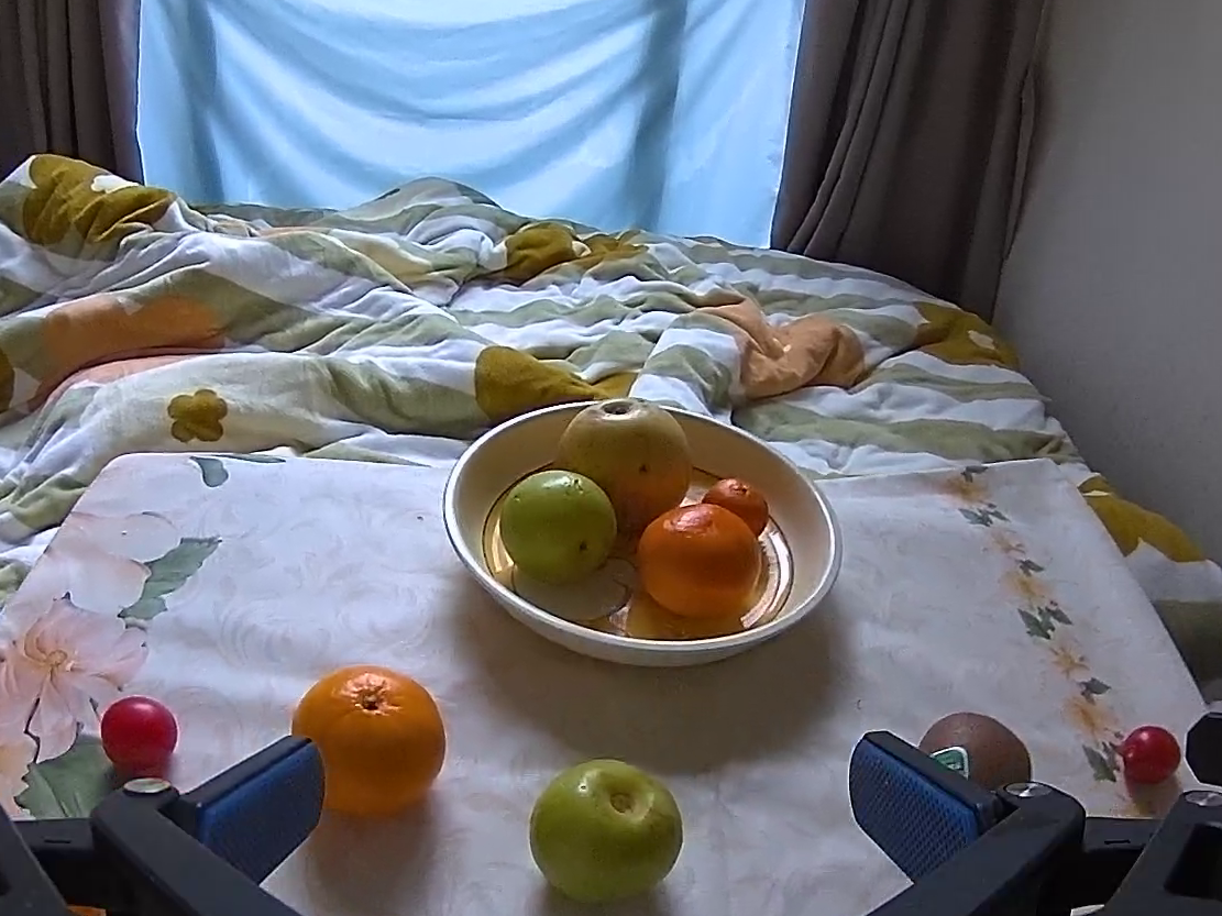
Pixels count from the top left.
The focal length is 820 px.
Width across the green apple located at (606, 832), please. Reply in plain English. About 5.0 cm.
The cream plate or the green apple located at (606, 832), which one's closer? Reply in plain English. The green apple, I think.
